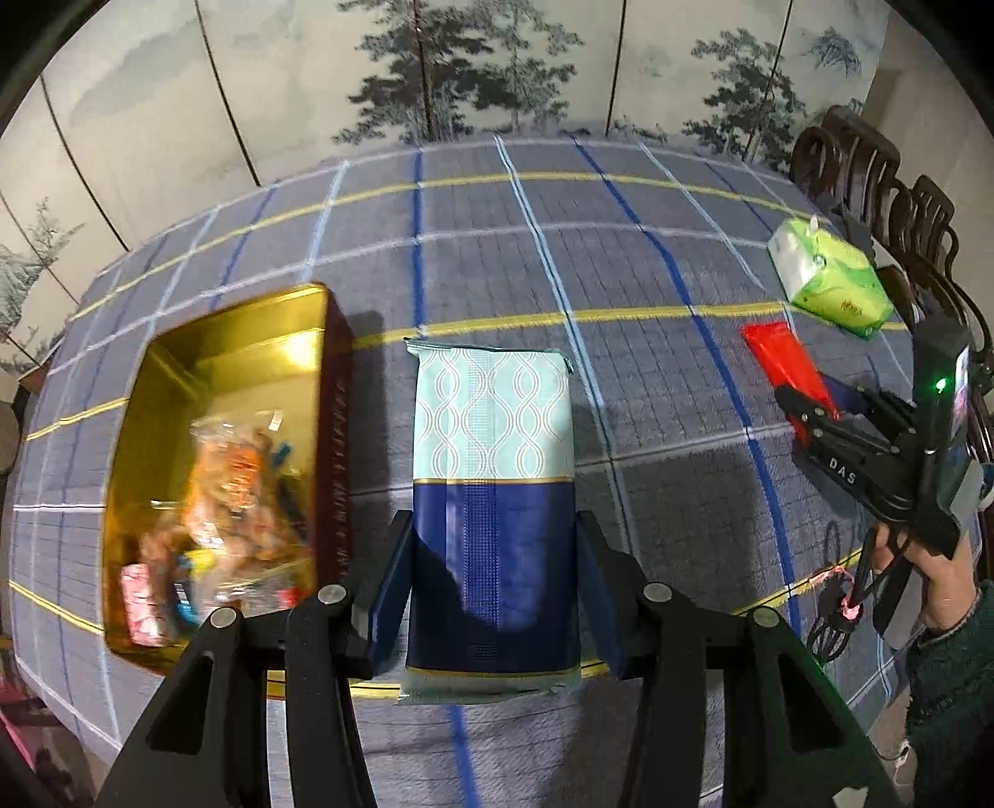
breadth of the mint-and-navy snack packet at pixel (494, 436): 4.8 cm
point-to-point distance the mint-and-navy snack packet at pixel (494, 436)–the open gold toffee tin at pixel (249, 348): 24.3 cm
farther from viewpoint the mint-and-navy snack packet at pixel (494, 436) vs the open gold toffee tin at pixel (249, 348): the open gold toffee tin
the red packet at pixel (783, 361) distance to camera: 22.6 cm
